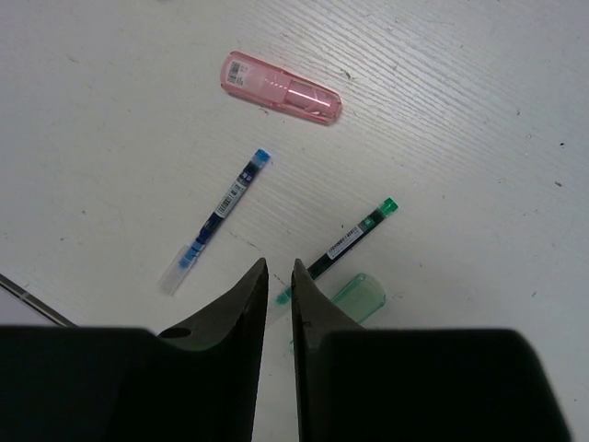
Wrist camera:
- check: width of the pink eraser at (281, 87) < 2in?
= yep
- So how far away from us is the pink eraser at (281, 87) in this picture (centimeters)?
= 24
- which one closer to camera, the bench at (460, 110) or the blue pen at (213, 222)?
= bench
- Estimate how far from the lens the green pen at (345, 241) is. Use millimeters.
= 253
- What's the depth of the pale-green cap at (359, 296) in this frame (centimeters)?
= 25
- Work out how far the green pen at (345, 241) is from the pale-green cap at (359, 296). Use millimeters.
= 40
